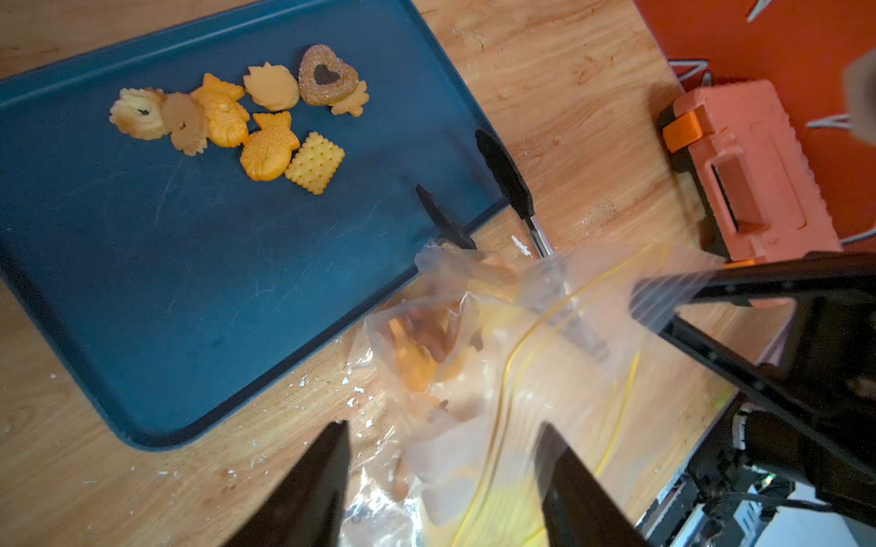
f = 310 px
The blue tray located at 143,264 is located 26.0 cm from the end effector's fingertips.
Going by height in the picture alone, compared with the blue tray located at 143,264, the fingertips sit lower.
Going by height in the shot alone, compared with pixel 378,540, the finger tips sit higher.
